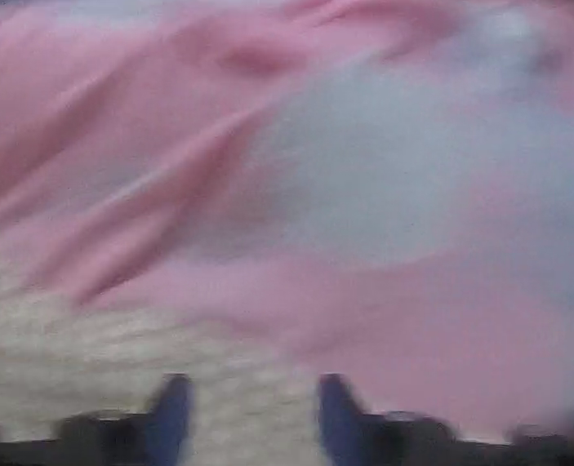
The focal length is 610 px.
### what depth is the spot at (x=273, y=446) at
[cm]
The spot at (x=273, y=446) sits about 21.9 cm away.

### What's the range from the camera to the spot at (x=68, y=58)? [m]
Roughly 0.288 m from the viewpoint.

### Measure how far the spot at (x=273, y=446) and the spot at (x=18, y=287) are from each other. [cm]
The distance is about 13.2 cm.

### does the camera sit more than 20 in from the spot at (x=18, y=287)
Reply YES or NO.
NO.

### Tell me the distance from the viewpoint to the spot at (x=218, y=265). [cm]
25.8 cm, roughly.

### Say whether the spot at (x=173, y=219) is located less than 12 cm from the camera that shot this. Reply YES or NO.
NO.

